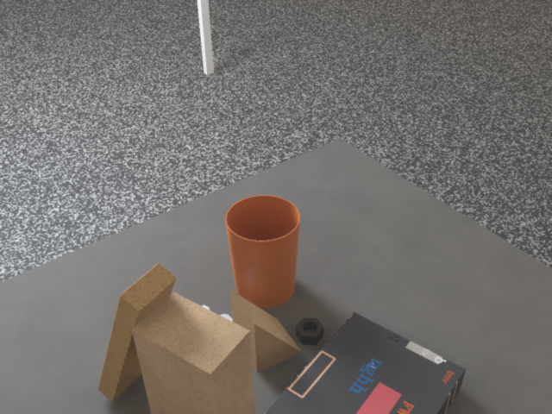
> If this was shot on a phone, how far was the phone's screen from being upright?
Approximately 37°
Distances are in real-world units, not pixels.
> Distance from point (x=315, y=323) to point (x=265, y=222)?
Approximately 0.129 m
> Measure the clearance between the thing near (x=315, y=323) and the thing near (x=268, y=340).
Approximately 0.005 m
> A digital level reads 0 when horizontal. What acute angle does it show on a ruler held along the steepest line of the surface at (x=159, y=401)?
Approximately 90°
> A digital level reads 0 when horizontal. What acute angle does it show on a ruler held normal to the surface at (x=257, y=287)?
Approximately 3°
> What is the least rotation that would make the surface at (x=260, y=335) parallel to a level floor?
Approximately 90°
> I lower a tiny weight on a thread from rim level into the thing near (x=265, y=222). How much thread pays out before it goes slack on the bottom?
Approximately 0.098 m
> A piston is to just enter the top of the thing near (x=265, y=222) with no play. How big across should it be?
Approximately 0.077 m
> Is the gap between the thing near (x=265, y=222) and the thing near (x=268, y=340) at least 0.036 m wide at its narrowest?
No
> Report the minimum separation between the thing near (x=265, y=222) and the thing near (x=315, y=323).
Approximately 0.039 m
